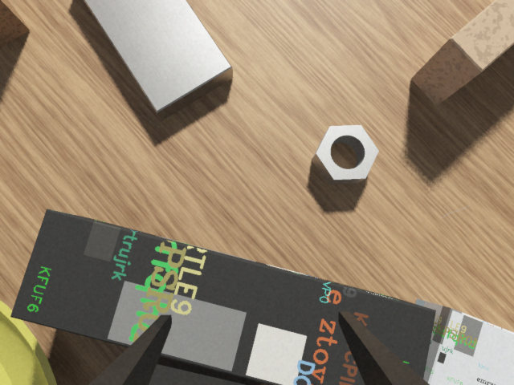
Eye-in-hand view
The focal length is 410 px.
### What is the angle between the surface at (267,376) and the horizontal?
Approximately 0°

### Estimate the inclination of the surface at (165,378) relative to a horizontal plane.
Approximately 0°

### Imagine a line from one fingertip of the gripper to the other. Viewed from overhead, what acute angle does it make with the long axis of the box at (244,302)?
Approximately 15°

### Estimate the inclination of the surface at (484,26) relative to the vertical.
Approximately 90°

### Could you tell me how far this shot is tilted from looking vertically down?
Approximately 8°

